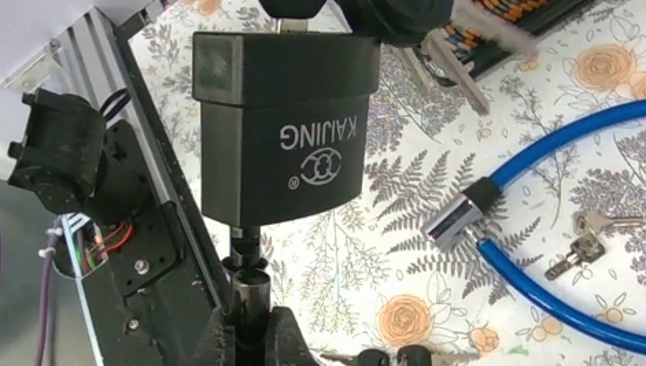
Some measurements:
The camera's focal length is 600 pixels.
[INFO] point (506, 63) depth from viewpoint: 0.501 m
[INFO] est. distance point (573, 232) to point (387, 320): 0.142 m
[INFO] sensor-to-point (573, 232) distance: 0.425 m
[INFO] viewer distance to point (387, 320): 0.444 m
